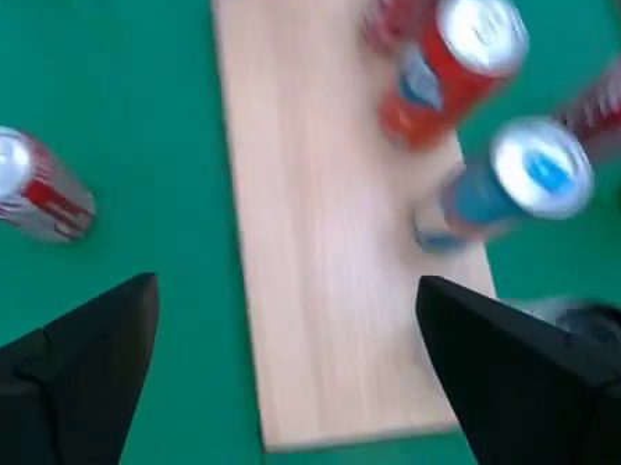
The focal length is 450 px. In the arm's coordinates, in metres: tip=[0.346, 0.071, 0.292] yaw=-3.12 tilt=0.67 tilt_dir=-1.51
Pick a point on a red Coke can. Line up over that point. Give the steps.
Red Coke can: pixel (16, 184)
Going straight down, the gripper lands at: (272, 339)
Gap right in the image ≈ -0.167 m
Gap up in the image ≈ 0.093 m
Image right, in the arm's axes = (cos(yaw), sin(yaw)) = (cos(-3.12), sin(-3.12)) = (-1.000, -0.022)
Image up, in the arm's axes = (-sin(yaw), cos(yaw)) = (0.022, -1.000)
Move = gap right × image right + gap up × image up = -0.167 × (-1.000, -0.022) + 0.093 × (0.022, -1.000) = (0.169, -0.089) m
Target = tip + move = (0.346, 0.071) + (0.169, -0.089) = (0.515, -0.018) m
Length of the move = √(0.169² + (-0.089)²) = 0.191 m
Already lined up (within 0.02 m)? 0.191 ≥ 0.02, so no
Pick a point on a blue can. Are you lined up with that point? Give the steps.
Blue can: pixel (527, 181)
Going straight down, the gripper lands at: (272, 339)
Gap right in the image ≈ 0.134 m
Gap up in the image ≈ 0.075 m
Image right, in the arm's axes = (cos(yaw), sin(yaw)) = (cos(-3.12), sin(-3.12)) = (-1.000, -0.022)
Image up, in the arm's axes = (-sin(yaw), cos(yaw)) = (0.022, -1.000)
Move = gap right × image right + gap up × image up = 0.134 × (-1.000, -0.022) + 0.075 × (0.022, -1.000) = (-0.132, -0.078) m
Target = tip + move = (0.346, 0.071) + (-0.132, -0.078) = (0.214, -0.007) m
Length of the move = √((-0.132)² + (-0.078)²) = 0.153 m
Lined up (within 0.02 m)? 0.153 ≥ 0.02, so no
